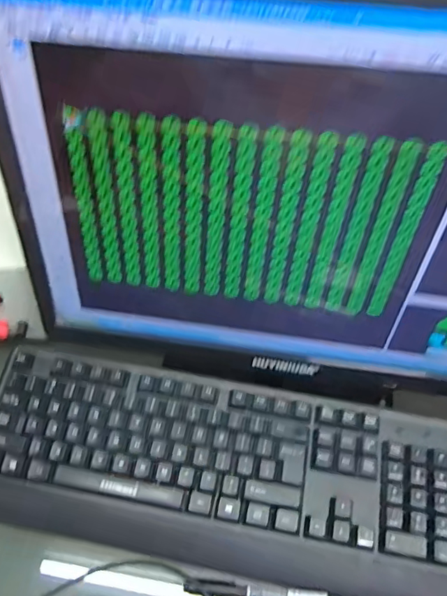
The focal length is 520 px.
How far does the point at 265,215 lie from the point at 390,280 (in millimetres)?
103

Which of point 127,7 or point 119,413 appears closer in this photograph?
point 127,7

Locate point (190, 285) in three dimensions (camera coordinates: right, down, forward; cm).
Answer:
(-2.7, -0.9, 40.7)

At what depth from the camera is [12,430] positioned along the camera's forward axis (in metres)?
0.439

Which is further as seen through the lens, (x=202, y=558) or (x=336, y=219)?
(x=202, y=558)

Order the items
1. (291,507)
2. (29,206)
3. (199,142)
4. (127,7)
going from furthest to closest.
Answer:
(291,507), (29,206), (199,142), (127,7)

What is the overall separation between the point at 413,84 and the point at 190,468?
537mm

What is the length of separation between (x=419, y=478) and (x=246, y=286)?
22.1 centimetres

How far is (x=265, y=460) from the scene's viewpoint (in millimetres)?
435

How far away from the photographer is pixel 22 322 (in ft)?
1.636

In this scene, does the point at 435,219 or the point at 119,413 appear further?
the point at 119,413

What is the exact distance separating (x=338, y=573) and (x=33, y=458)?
270 mm

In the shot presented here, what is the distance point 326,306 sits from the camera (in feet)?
1.335

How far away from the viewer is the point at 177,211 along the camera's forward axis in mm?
365

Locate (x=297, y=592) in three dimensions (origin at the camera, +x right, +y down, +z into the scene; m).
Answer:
(0.059, 0.237, 0.398)

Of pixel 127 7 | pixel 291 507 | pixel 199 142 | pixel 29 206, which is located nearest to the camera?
pixel 127 7

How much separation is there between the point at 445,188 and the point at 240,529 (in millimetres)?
294

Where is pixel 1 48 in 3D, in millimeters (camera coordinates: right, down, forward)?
(-129, -144, 307)

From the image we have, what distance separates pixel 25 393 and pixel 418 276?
345 millimetres

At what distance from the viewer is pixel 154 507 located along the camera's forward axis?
414 millimetres

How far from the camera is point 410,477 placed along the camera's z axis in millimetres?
435

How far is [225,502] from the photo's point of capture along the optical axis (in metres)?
0.416

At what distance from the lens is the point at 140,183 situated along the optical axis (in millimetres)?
353
